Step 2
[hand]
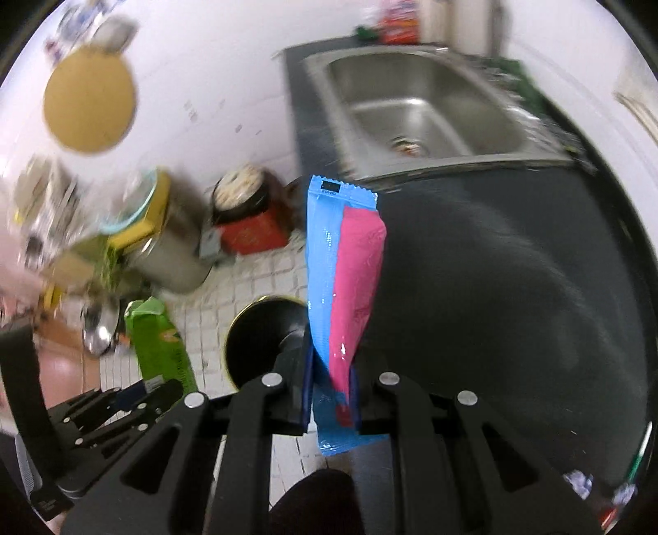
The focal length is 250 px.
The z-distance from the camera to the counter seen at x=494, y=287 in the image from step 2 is 0.207 m.
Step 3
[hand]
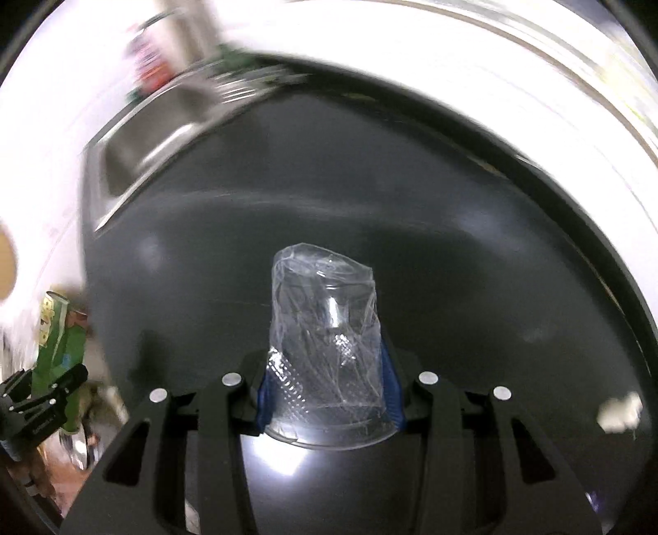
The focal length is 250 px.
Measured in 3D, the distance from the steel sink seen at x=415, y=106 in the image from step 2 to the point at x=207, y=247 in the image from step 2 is 0.961 m.
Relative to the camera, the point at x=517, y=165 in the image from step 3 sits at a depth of 0.234 m.
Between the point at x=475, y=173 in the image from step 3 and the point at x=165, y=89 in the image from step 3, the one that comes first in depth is the point at x=475, y=173 in the image from step 3.
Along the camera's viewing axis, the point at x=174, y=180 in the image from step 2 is 0.931 m out.
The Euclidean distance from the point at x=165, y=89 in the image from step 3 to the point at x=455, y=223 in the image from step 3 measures 0.874 m.
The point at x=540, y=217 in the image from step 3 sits 0.242 m from the camera.
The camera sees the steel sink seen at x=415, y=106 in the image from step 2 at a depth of 0.557 m.
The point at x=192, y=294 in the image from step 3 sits 0.237 m from the camera.
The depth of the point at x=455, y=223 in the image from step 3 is 0.246 m.
